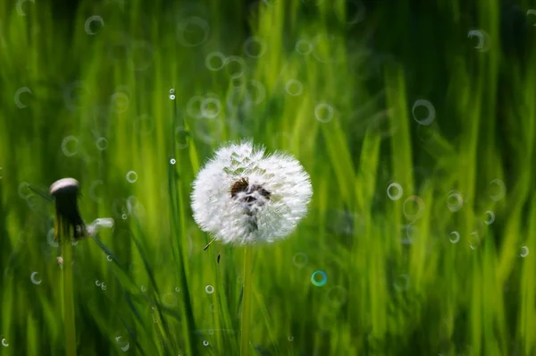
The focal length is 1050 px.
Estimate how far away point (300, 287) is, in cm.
48.9
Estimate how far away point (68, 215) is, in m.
0.385
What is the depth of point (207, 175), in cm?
39.8
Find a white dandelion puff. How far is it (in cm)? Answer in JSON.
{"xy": [250, 195], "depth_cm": 38.9}
